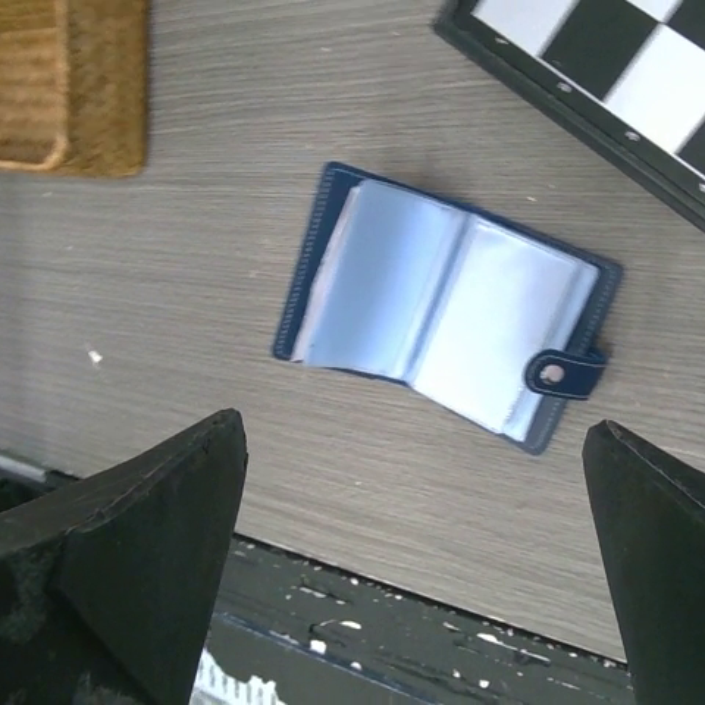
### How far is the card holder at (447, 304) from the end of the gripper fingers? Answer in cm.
approximately 18.3 centimetres

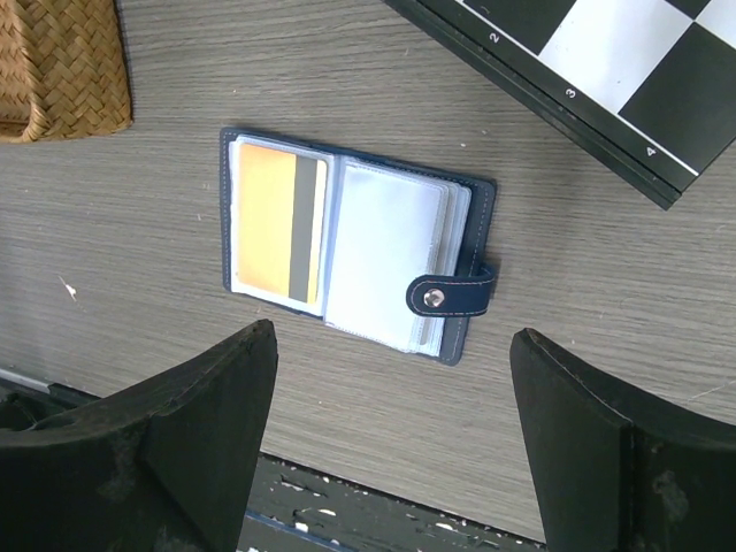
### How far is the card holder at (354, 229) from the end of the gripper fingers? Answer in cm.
approximately 12.6 centimetres

